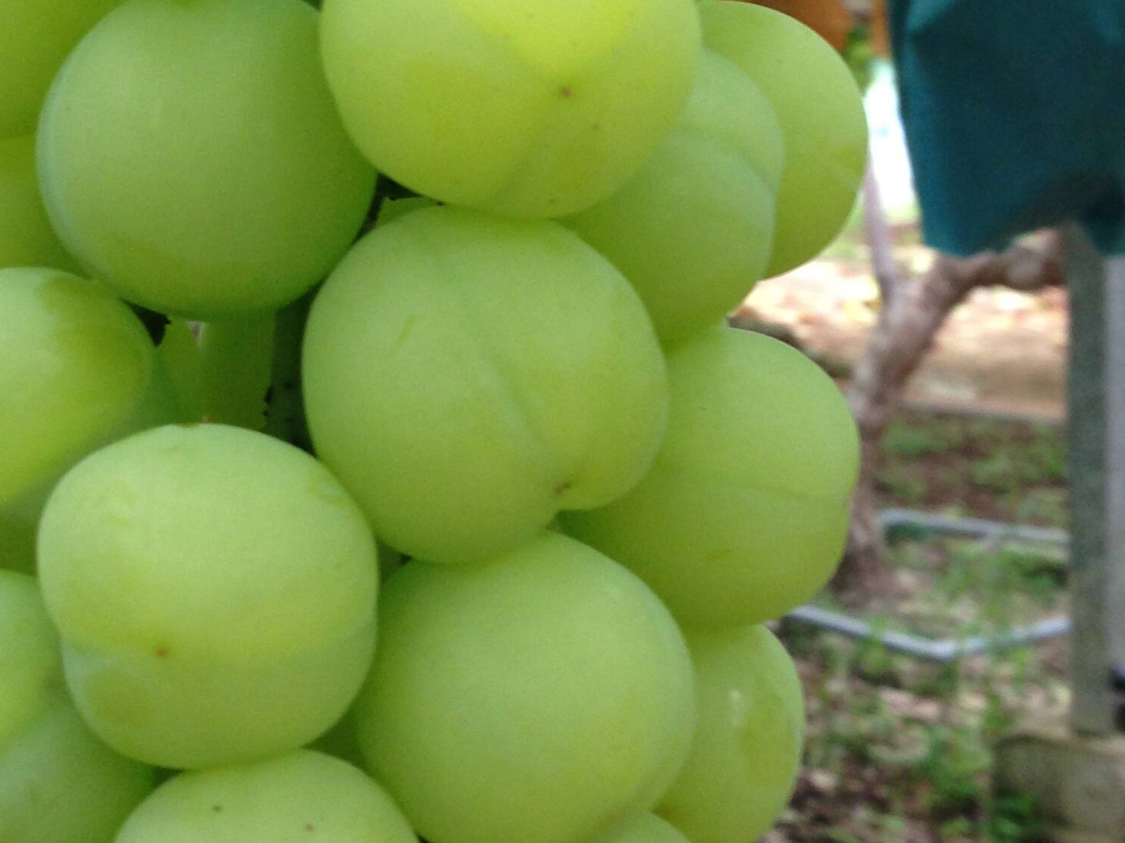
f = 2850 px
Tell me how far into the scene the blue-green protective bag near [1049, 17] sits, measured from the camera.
The camera is 54.6 inches from the blue-green protective bag near [1049, 17].
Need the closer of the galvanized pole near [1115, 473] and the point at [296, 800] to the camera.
The point at [296, 800] is the nearer one.
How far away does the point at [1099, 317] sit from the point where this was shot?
Maybe 78.4 inches.
